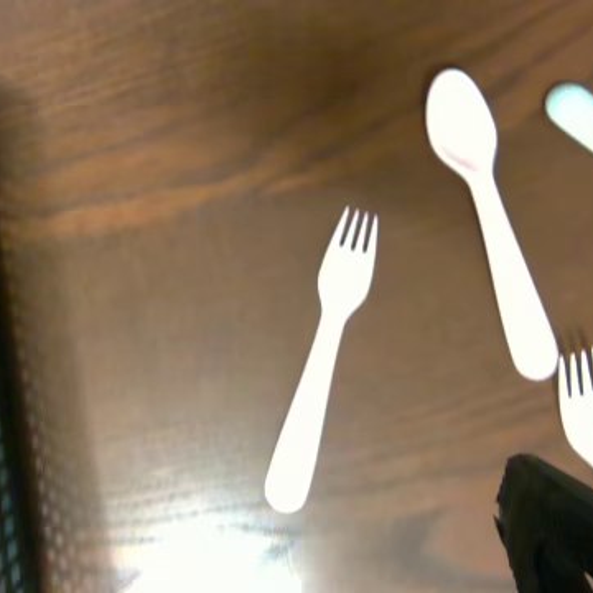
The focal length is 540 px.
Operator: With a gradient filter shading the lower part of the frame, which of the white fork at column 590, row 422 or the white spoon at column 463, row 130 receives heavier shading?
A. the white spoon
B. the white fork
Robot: B
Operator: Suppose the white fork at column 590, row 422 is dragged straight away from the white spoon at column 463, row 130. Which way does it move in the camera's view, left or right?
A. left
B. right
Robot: B
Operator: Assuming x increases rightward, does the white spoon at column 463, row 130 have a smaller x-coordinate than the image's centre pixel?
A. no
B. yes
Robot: A
